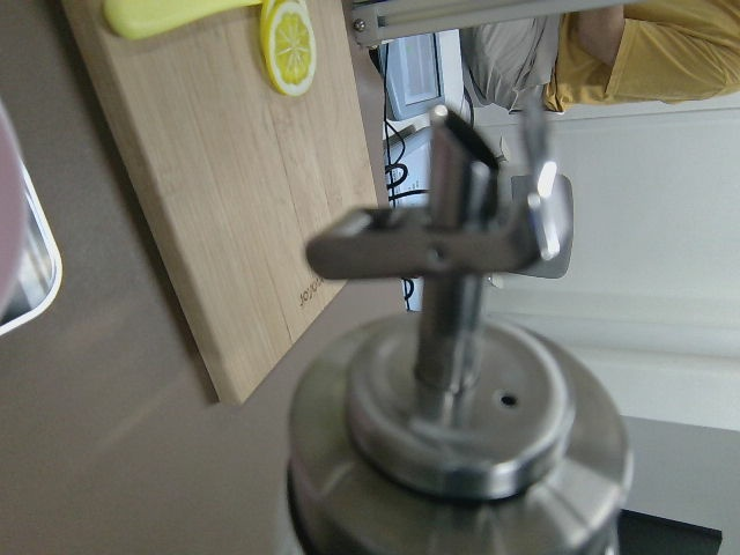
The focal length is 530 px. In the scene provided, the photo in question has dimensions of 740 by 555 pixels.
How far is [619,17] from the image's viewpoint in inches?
45.39

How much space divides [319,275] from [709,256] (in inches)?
101.51

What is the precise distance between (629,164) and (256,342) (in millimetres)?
2264

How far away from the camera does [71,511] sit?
9.70 inches

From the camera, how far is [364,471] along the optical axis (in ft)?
0.489

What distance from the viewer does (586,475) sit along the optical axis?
0.478ft

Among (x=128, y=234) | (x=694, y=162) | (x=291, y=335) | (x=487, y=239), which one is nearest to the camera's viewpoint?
(x=487, y=239)

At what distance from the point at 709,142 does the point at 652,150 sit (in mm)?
196

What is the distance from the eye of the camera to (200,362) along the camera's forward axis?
0.319 m

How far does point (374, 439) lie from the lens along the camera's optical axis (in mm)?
149

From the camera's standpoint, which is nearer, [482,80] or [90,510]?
[90,510]

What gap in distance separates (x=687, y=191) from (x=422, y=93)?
1818 millimetres

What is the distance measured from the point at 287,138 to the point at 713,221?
235.5 cm

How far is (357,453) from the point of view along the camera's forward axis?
153 millimetres

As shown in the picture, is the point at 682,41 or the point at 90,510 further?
the point at 682,41

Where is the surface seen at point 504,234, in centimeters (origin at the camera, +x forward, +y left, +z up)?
(13.0, -3.2, 1.0)

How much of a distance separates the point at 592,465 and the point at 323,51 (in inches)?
13.62

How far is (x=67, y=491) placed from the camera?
24.4cm

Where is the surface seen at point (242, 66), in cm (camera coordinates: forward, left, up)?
(31.6, 7.6, 12.4)

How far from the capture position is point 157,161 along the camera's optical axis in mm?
264

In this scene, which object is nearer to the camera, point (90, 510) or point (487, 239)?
point (487, 239)

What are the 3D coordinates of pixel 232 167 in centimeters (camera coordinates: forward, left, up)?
(31.3, 8.1, 6.4)

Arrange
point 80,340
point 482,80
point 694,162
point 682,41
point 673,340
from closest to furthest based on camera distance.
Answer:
point 80,340
point 682,41
point 482,80
point 694,162
point 673,340
